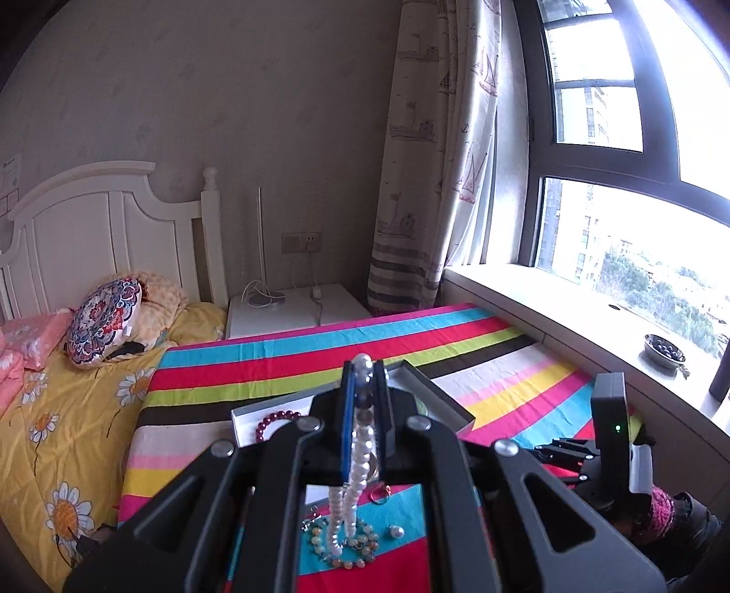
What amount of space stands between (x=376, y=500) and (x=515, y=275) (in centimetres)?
86.3

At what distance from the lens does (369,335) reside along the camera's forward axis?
0.611 m

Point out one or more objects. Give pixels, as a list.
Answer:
- white pearl necklace (361,452)

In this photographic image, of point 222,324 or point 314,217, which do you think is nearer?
point 222,324

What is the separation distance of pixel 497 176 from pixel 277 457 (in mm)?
1072

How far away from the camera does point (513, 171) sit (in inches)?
34.89

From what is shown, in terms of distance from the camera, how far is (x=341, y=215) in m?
1.242

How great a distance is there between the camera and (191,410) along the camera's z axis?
1.176ft

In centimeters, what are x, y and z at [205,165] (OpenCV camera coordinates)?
(-64.7, -55.2, 92.5)

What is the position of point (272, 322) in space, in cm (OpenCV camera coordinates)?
(-32.1, 7.7, 95.6)

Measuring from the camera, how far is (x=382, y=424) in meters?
0.076

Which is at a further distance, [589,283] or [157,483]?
[589,283]

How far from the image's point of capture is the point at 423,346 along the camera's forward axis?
574 millimetres

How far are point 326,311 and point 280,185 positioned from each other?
57.0 centimetres

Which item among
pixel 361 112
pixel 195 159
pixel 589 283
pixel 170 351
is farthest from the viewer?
pixel 361 112

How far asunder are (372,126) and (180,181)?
882mm

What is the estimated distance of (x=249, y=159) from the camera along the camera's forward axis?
99.2cm

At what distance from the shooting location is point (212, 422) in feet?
1.133
